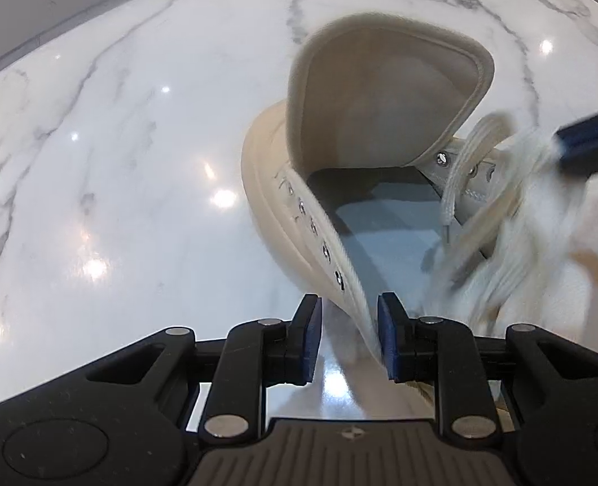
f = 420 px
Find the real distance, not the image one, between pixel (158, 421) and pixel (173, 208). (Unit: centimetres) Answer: around 23.4 cm
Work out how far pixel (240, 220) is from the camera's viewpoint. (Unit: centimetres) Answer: around 27.3 cm
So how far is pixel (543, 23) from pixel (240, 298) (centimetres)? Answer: around 42.2 cm
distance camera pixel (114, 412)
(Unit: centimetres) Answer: around 6.3 cm
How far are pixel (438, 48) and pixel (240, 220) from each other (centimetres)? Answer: around 17.6 cm
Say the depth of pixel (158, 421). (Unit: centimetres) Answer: around 6.3 cm
